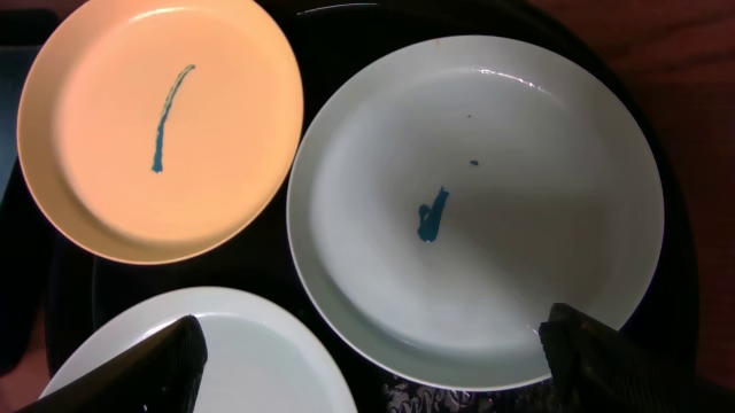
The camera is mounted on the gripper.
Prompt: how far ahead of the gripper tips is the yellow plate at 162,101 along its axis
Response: Around 180 millimeters.

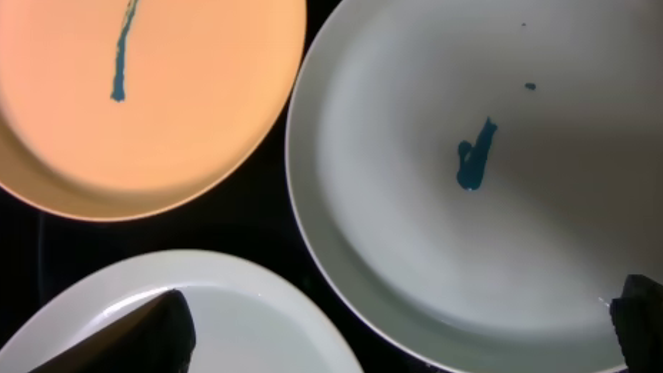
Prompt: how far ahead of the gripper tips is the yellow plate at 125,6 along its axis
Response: Around 171 millimeters.

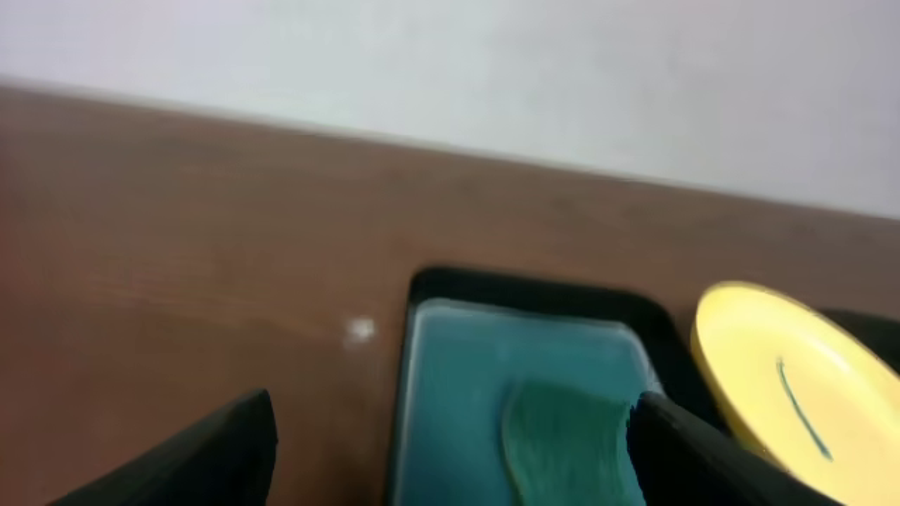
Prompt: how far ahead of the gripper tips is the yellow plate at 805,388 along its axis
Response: Around 173 millimeters.

